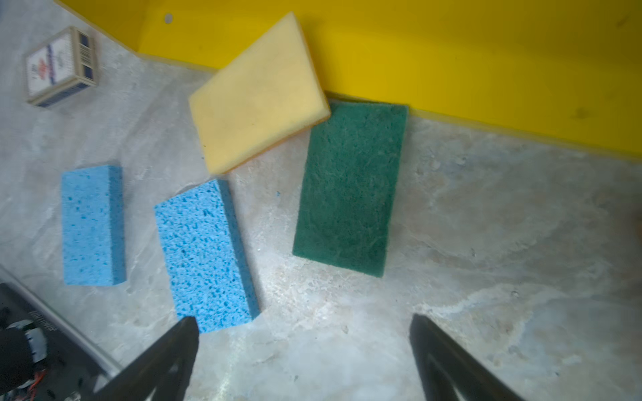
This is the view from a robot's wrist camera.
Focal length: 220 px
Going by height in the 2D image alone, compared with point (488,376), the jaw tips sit higher.
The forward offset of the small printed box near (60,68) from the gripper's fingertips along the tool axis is 232 millimetres.
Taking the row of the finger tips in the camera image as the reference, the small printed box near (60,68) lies above it.
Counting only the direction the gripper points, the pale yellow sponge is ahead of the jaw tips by 128 millimetres.
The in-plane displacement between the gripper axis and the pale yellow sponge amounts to 33 millimetres left and 78 millimetres up.
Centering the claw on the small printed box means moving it 272 millimetres left and 100 millimetres up.
